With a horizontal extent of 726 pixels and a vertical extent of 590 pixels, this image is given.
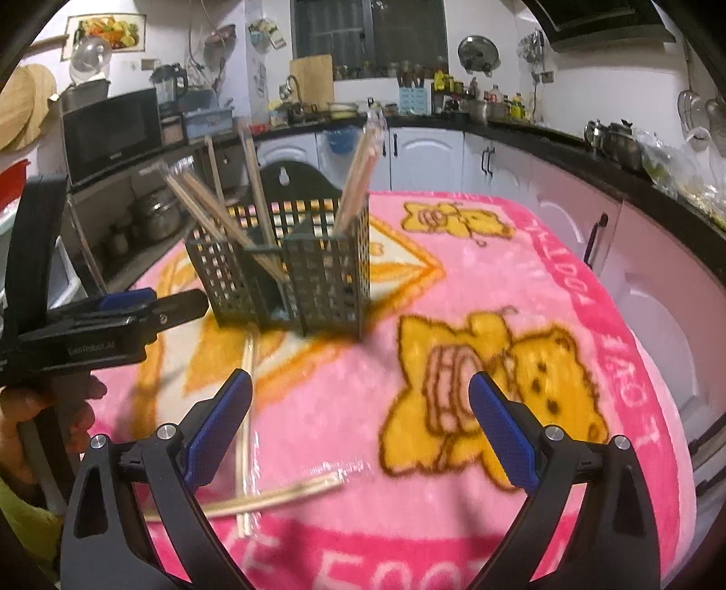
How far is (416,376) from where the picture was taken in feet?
0.76

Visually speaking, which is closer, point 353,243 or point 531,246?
point 353,243

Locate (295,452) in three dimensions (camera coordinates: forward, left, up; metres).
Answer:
(0.180, 0.048, -0.115)

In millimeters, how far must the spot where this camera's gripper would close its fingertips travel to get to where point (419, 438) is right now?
98

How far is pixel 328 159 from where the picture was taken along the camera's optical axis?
1444mm

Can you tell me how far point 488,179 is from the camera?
1.00 metres

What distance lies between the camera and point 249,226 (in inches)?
11.65

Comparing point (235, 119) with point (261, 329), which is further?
point (235, 119)

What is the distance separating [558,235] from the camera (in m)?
0.51

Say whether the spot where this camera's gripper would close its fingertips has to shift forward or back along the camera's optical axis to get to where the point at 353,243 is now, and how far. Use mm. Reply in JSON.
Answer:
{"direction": "forward", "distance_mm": 82}

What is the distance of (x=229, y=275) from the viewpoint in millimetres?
255

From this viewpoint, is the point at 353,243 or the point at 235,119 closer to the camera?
the point at 353,243

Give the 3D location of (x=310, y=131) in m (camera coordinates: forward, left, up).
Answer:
(1.348, 0.280, 0.933)

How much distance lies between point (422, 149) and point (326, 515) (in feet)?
5.17

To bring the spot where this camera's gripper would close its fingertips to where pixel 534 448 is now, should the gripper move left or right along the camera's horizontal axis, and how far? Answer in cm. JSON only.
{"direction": "right", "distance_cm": 5.1}

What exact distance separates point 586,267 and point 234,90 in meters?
2.13

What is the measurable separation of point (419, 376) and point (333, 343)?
0.291 feet

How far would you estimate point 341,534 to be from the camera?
129 millimetres

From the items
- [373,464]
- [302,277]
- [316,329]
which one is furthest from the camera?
[316,329]

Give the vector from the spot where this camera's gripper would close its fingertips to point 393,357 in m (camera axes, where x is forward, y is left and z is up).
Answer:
(0.122, -0.029, -0.018)

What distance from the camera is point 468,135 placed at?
3.913ft

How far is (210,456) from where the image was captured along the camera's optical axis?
0.07m

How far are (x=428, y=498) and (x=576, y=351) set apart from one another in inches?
8.39

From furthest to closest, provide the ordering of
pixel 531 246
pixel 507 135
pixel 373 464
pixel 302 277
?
pixel 507 135 > pixel 531 246 > pixel 302 277 > pixel 373 464

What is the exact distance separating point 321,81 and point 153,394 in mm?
2120

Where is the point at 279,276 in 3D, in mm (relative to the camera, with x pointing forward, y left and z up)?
(252, 76, 20)

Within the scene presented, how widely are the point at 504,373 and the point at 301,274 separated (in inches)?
7.97
